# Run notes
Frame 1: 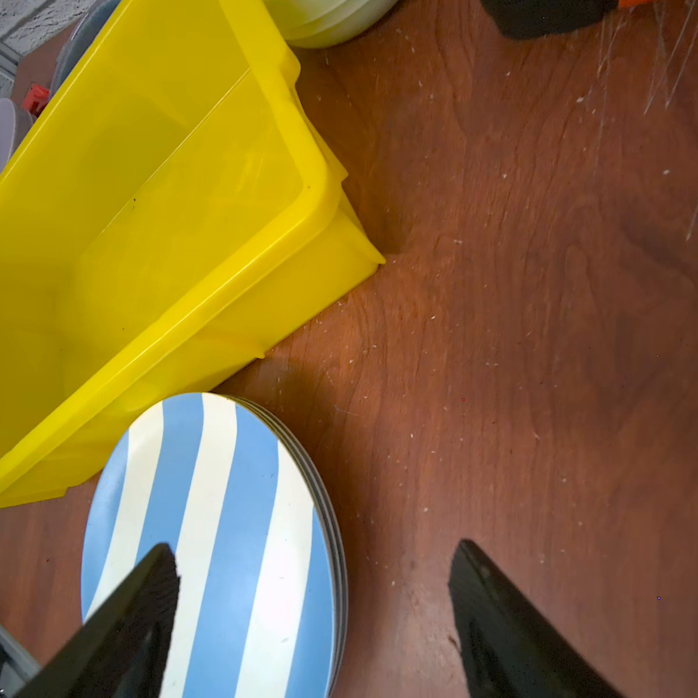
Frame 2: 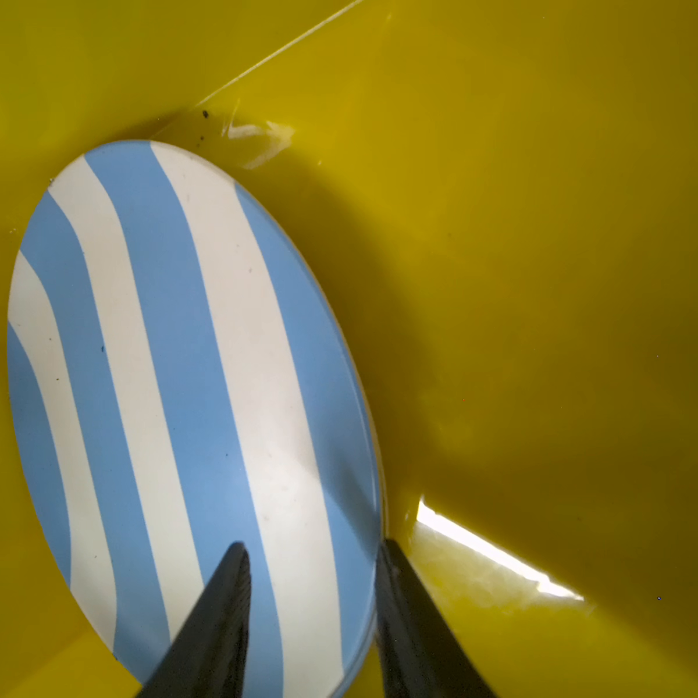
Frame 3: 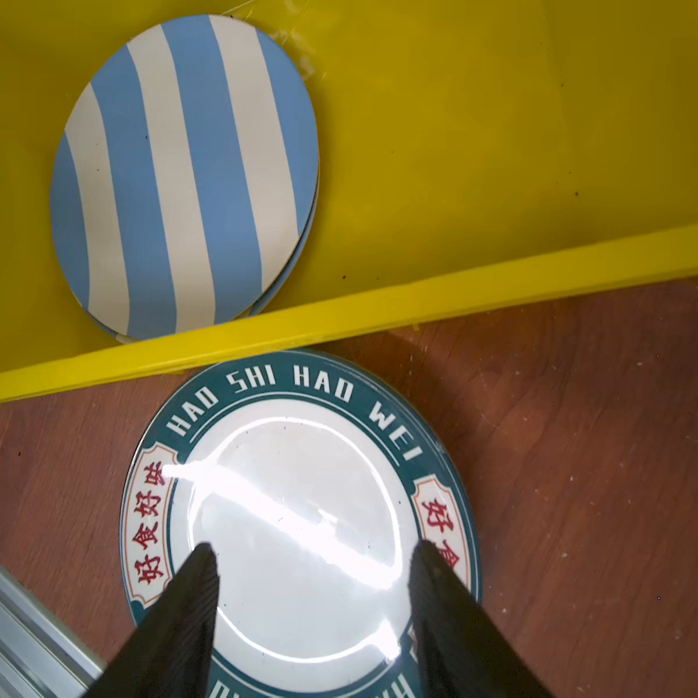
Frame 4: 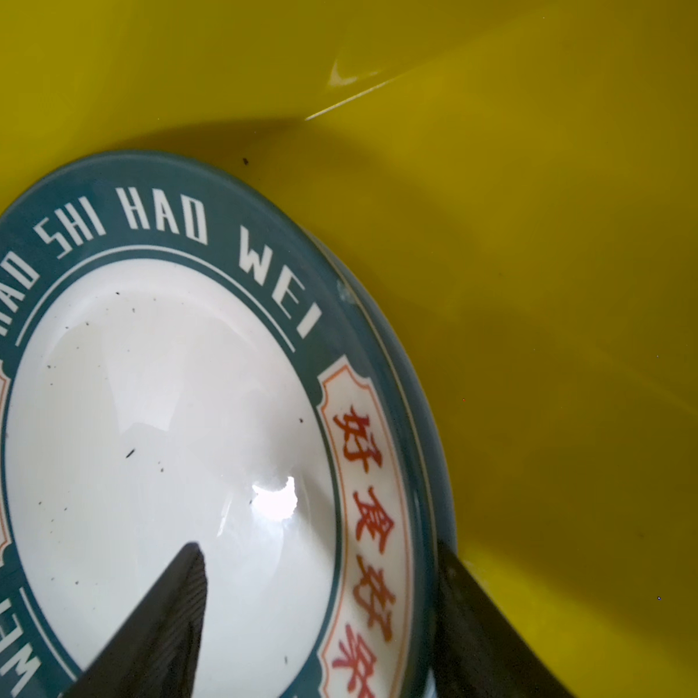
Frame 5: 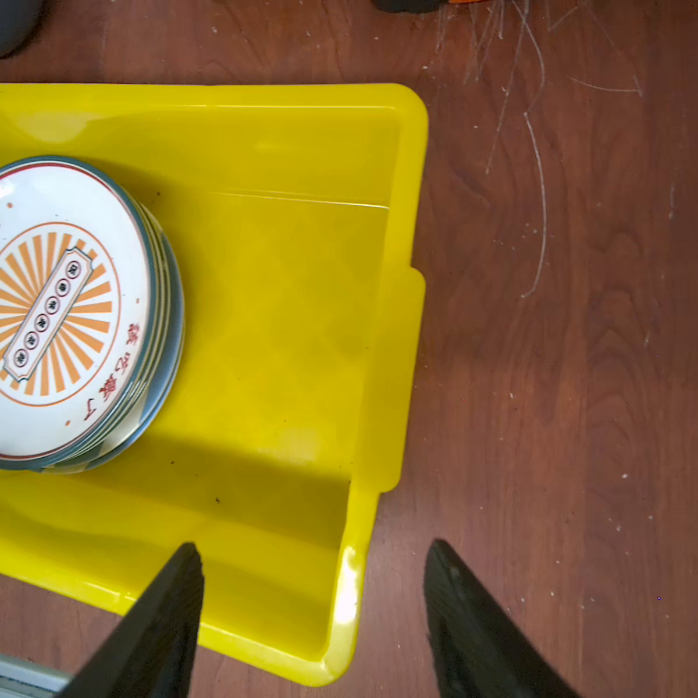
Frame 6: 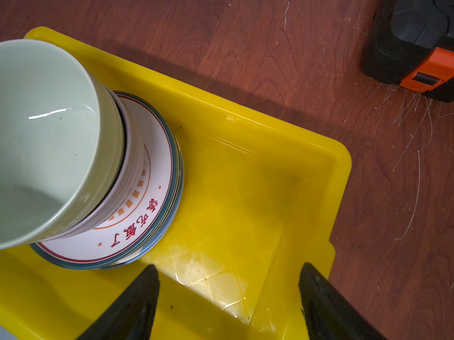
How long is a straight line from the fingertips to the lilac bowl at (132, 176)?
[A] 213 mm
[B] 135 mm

[B] 135 mm

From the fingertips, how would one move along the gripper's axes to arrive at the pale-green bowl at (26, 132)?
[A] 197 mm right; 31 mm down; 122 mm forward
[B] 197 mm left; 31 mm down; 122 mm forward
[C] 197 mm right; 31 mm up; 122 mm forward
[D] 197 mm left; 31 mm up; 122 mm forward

[D] 197 mm left; 31 mm up; 122 mm forward

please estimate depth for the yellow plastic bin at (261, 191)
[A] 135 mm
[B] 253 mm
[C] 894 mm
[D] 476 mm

[B] 253 mm

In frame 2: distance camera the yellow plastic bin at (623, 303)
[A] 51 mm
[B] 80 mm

[B] 80 mm

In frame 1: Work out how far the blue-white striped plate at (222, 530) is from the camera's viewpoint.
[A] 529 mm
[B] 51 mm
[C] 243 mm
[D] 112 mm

[C] 243 mm

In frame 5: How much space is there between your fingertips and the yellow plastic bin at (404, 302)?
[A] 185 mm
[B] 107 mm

[B] 107 mm

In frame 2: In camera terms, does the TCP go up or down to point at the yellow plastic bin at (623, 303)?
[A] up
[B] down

[A] up

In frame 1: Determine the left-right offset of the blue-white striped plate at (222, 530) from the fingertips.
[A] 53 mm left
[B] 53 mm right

[A] 53 mm left

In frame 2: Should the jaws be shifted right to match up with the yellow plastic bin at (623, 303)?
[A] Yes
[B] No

[A] Yes

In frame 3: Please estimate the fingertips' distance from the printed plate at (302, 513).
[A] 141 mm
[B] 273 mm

[A] 141 mm

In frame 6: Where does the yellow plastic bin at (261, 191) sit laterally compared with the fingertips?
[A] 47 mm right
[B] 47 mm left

[A] 47 mm right

